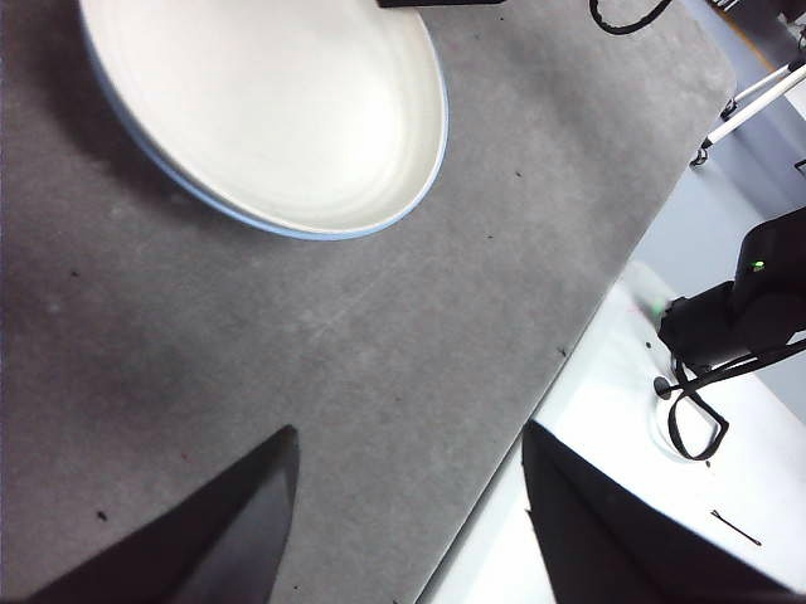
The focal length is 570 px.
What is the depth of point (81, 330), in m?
0.288
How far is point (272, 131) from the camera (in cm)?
34.9
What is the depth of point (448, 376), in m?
0.385
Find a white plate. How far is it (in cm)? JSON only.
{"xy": [295, 112], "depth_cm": 35.8}
